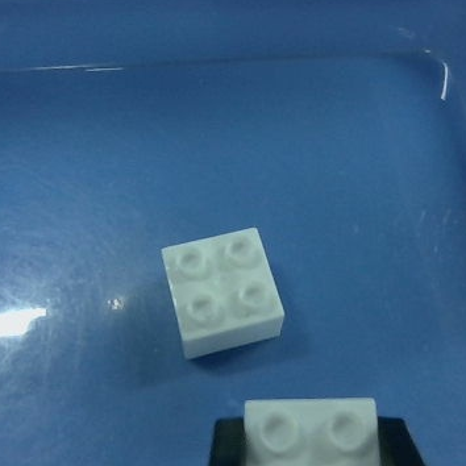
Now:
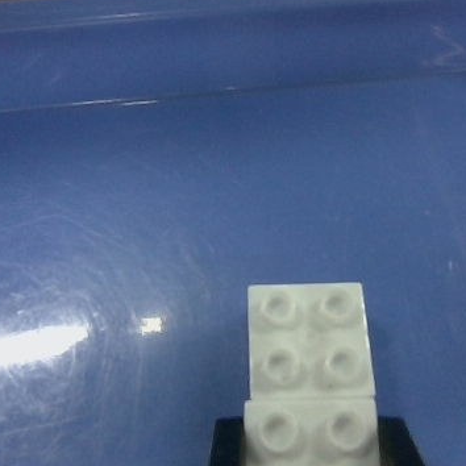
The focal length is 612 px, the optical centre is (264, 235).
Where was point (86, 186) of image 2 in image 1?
[42, 142]
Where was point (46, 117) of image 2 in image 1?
[8, 80]
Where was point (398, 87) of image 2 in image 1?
[324, 65]
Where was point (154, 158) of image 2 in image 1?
[104, 119]
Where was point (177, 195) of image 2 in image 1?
[123, 152]
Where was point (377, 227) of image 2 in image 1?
[297, 184]
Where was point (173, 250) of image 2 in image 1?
[118, 199]
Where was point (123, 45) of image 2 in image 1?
[78, 17]
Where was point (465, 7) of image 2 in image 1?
out of view
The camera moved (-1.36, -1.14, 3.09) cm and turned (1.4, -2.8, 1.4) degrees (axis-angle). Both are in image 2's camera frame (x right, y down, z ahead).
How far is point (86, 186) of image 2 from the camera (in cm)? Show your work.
Same point in image 1: (42, 142)
Lens distortion: small
Corrected for the turn = (42, 142) rotated by (-1.4, 2.8, -1.4) degrees = (74, 164)
Parallax in y = 164 − 186 = -22 px
Pixels from centre = 164 − 235 = -71 px
Depth = (focal length × move down − pixels from centre × move ahead) / parallax = (612 × (-1.14) − (-71) × 3.09) / (-22) = (-697.68 − (-219.39)) / (-22) = -478.29 / (-22) = 21.7 cm
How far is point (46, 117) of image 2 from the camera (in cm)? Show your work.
Same point in image 1: (8, 80)
Lens distortion: small
Corrected for the turn = (8, 80) rotated by (-1.4, 2.8, -1.4) degrees = (40, 104)
Parallax in y = 104 − 117 = -13 px
Pixels from centre = 104 − 235 = -131 px
Depth = (focal length × move down − pixels from centre × move ahead) / parallax = (612 × (-1.14) − (-131) × 3.09) / (-13) = (-697.68 − (-404.79)) / (-13) = -292.89 / (-13) = 22.5 cm
